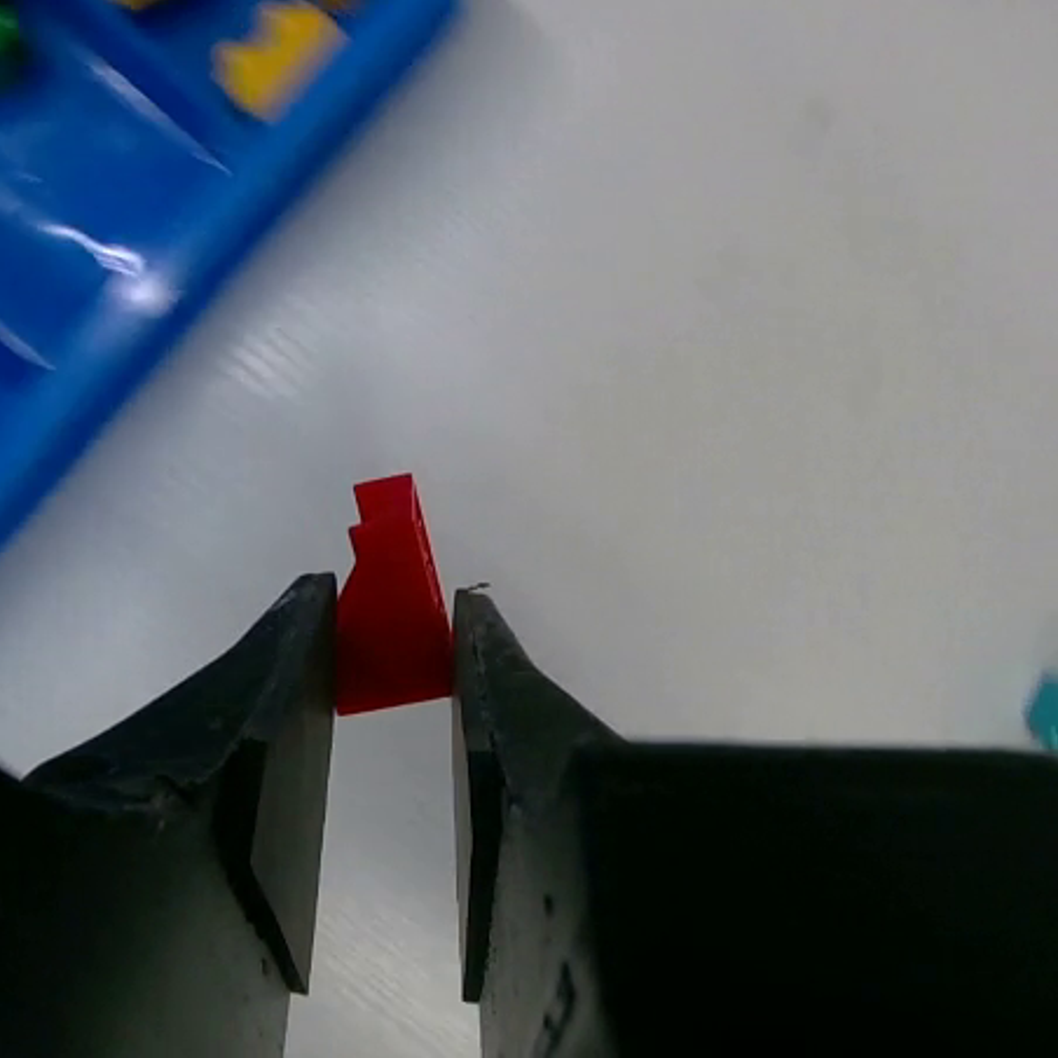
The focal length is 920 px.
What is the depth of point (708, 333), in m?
0.29
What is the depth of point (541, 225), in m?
0.28
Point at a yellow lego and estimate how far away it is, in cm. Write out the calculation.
Position in the image: (268, 69)
Edges: (230, 99), (319, 10)
Span in pixels = sqrt((319 - 230)^2 + (99 - 10)^2) = 126 px
Actual span ≈ 3.7 cm
Distance from the camera = focal length * actual span / span in pixels = 920 * 3.7 / 126 = 27.0 cm
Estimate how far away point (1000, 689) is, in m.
0.32
